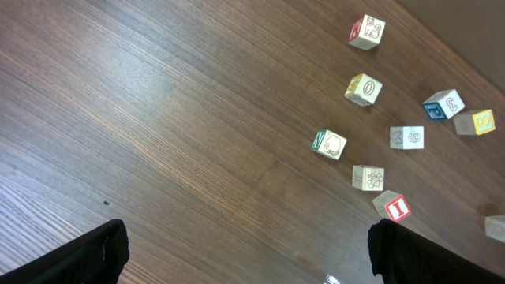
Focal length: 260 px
(1) Would the pale block at 405,135 have a bigger row number than the wooden cube at 368,27 in an image array where row 0 is the top? Format: JSON
Solution: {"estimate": "yes"}
(2) In top-left-origin pixel coordinates, would checking whether the y of the pale block at 405,135 is below the y of the wooden cube at 368,27 numerically return true? Format: JSON
Solution: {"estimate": "no"}
